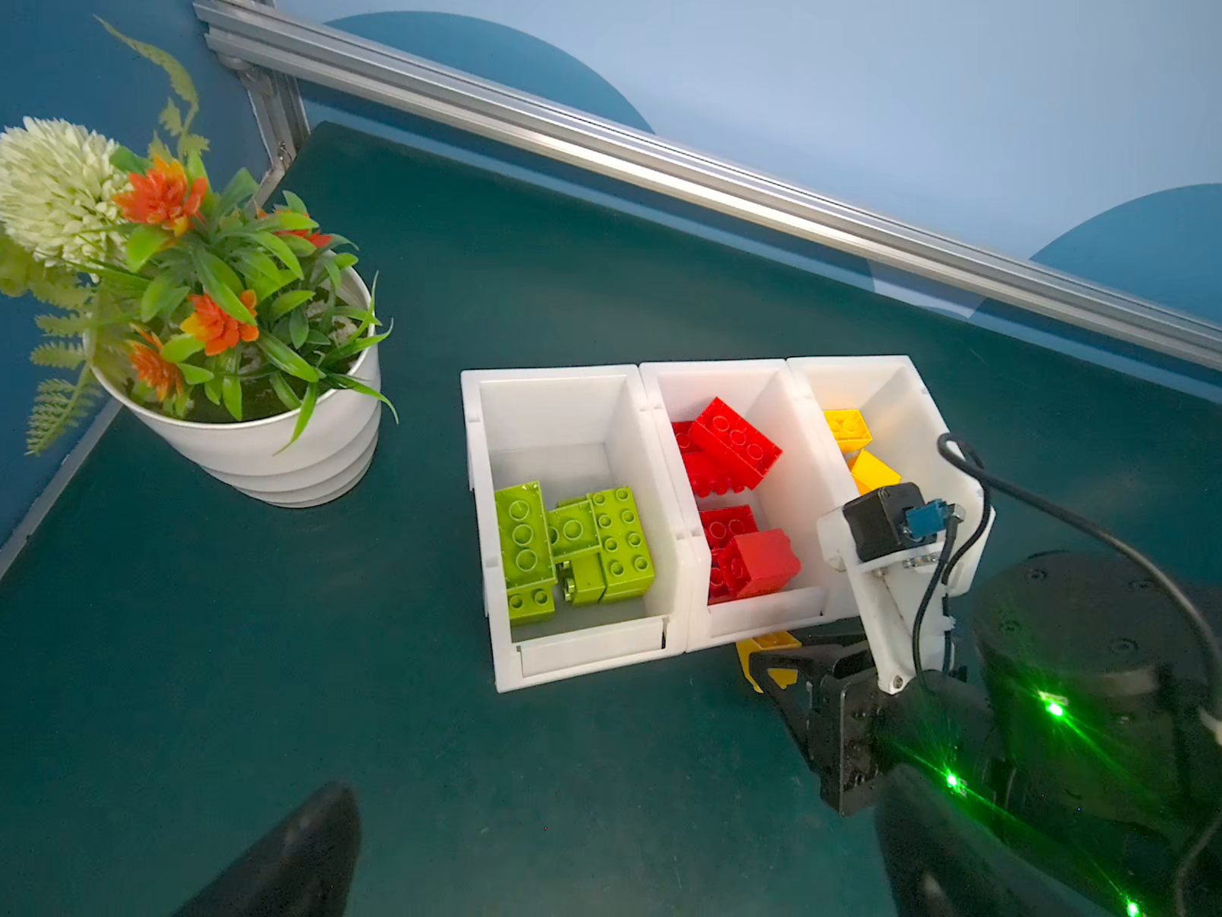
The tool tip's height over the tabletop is 23.9 cm.
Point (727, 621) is 4.0 cm above the tabletop.
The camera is 34.3 cm above the tabletop.
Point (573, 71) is 10.2 cm above the tabletop.
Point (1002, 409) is 0.0 cm above the tabletop.
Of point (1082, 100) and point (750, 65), point (1082, 100) is higher.
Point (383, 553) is 0.0 cm above the tabletop.
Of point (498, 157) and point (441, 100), point (441, 100) is higher.
